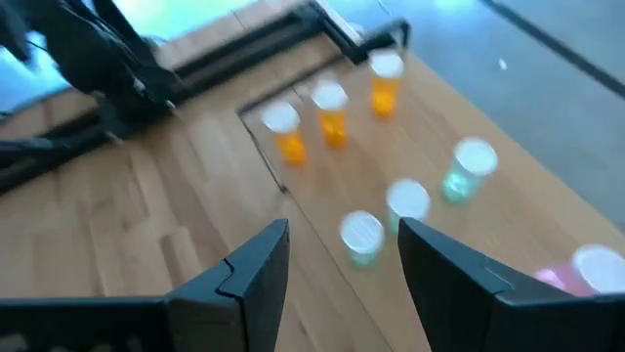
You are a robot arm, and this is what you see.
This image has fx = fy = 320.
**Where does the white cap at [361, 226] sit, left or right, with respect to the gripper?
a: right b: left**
a

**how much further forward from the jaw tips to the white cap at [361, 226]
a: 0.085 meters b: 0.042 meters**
a

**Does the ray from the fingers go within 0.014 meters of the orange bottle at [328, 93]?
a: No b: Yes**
a

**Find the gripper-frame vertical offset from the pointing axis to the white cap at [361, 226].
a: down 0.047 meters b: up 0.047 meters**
a

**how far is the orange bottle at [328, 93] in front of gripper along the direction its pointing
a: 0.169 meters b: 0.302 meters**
a

